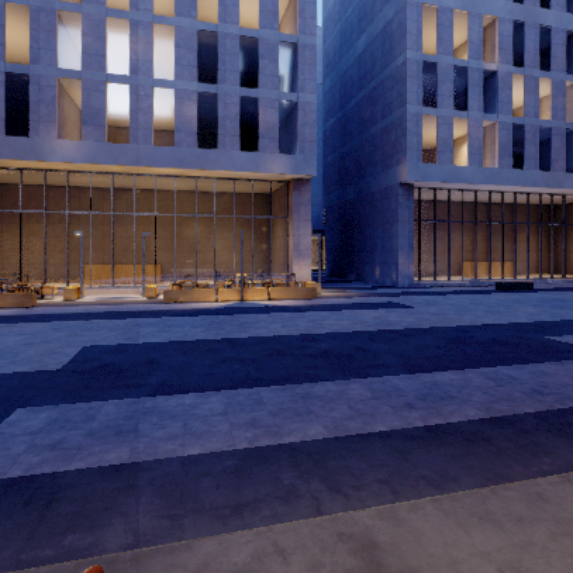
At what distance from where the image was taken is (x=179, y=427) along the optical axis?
530 centimetres

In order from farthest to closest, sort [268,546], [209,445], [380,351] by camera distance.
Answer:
[380,351] → [209,445] → [268,546]

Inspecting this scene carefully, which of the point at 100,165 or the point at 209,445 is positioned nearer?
the point at 209,445

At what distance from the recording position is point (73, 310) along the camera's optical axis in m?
16.2

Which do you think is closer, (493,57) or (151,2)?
(151,2)

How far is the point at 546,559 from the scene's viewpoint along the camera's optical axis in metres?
2.29

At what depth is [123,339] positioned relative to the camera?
10.6 m

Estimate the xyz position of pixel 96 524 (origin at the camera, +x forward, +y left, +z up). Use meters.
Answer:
(3.50, 1.34, -1.69)

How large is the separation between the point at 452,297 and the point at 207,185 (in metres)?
15.6

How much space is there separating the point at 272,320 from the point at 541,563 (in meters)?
11.2

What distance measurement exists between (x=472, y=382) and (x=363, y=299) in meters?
12.4

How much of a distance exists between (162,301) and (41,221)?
14.0m

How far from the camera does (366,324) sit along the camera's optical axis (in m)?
12.3

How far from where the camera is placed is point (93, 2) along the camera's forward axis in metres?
20.3

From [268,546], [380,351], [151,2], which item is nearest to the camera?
[268,546]

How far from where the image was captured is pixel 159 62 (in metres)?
25.4

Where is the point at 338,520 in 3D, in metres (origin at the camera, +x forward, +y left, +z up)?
(2.71, -0.32, -1.34)

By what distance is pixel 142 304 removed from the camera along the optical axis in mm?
17700

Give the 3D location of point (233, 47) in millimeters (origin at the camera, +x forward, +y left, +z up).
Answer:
(21664, 2580, 11858)

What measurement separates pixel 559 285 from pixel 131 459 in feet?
93.9

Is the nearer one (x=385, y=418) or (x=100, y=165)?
(x=385, y=418)

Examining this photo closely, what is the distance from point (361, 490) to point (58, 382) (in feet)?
17.5

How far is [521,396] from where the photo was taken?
6.03 meters
